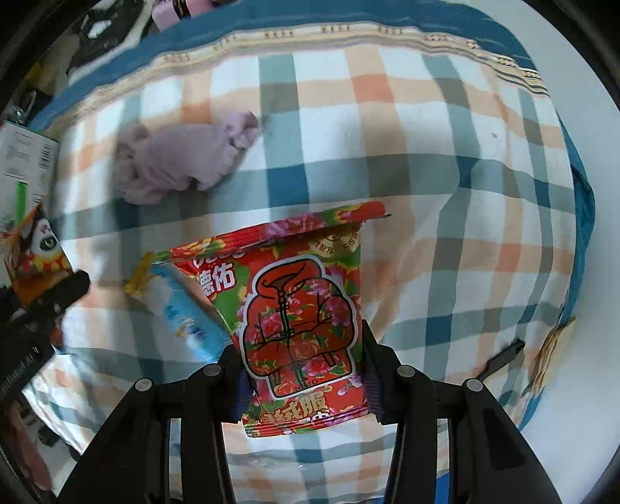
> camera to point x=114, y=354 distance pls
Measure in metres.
0.219 m
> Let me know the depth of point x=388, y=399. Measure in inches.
2.5 in
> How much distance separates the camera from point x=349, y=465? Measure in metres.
0.295 m
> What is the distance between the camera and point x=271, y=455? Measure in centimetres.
29.1 cm
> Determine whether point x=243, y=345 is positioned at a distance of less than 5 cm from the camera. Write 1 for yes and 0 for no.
0
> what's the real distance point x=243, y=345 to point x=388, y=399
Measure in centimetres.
5.5 cm
